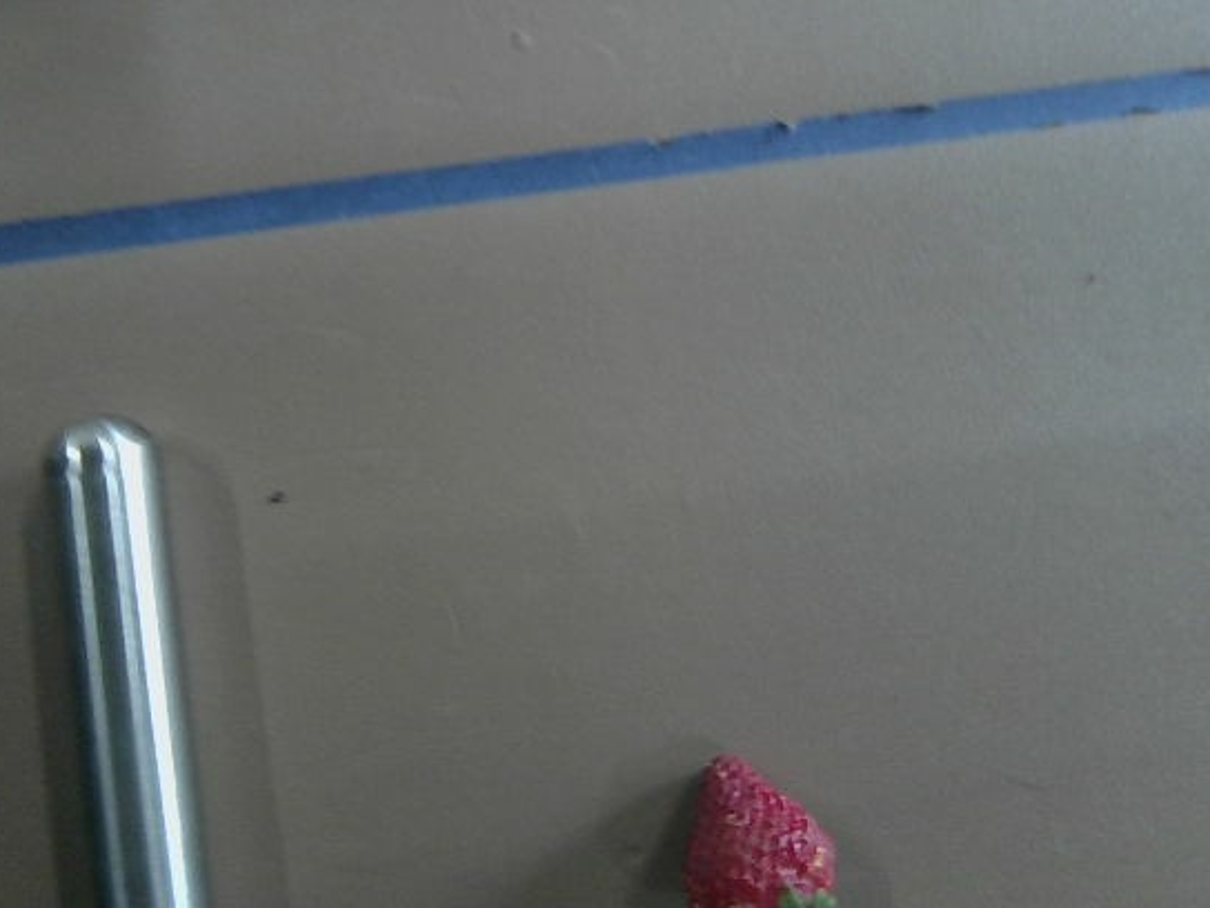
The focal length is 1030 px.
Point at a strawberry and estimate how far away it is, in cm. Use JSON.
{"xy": [757, 853], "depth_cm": 21.1}
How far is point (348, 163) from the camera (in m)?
0.242
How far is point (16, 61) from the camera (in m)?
0.239
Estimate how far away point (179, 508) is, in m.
0.234
